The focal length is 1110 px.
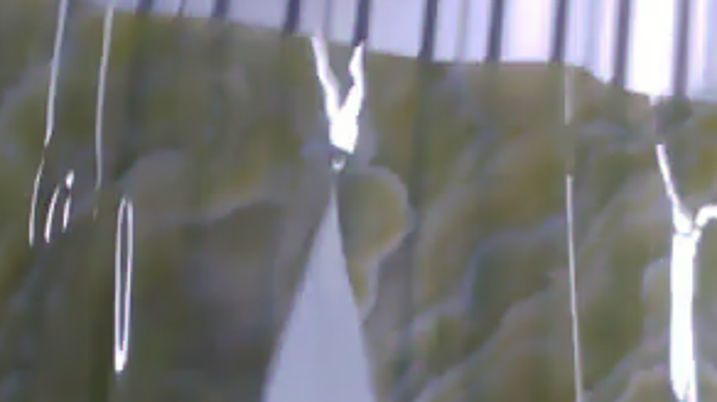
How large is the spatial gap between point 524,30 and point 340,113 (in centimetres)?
12.6

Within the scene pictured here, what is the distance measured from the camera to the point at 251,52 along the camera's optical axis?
0.590 meters

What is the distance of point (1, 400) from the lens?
0.512 metres

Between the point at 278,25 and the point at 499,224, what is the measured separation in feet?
0.535

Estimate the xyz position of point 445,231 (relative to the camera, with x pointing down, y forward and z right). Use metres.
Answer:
(0.017, 0.612, 0.047)

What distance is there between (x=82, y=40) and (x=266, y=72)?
0.098 meters

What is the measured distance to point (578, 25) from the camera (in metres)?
0.665

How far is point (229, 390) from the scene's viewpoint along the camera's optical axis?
0.551 m

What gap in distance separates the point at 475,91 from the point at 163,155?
0.183 meters

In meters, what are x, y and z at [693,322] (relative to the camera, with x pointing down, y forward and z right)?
(0.069, 0.652, 0.189)

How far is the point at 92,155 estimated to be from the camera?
1.804ft

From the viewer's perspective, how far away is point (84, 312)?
534 millimetres

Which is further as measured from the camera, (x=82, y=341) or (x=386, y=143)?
(x=386, y=143)

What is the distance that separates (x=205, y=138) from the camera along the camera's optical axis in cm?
57.1

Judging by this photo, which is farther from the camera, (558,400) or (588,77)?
(588,77)

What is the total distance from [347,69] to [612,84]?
163 mm

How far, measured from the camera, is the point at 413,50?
62.6 centimetres

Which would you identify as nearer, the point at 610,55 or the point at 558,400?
the point at 558,400

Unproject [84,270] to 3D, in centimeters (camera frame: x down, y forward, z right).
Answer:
(3.4, 53.7, -13.5)

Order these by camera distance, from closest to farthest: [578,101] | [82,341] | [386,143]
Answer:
[82,341] → [386,143] → [578,101]

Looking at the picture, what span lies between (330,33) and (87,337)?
0.697 ft

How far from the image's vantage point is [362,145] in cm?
60.4

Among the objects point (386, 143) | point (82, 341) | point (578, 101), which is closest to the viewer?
point (82, 341)
